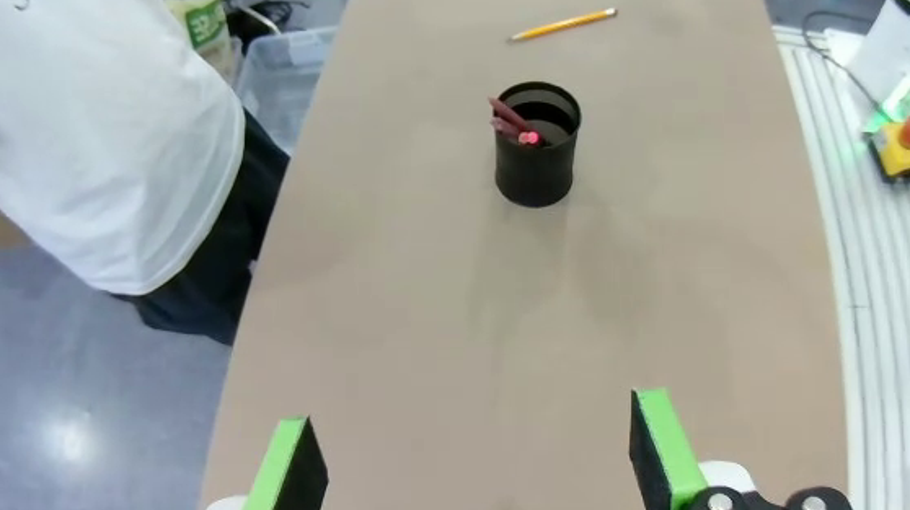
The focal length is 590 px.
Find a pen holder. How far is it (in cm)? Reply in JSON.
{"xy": [534, 173], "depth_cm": 55.0}
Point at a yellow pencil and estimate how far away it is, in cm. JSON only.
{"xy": [605, 13], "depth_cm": 72.2}
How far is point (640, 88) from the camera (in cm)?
66.5
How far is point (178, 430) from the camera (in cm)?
144.5
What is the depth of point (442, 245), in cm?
58.7
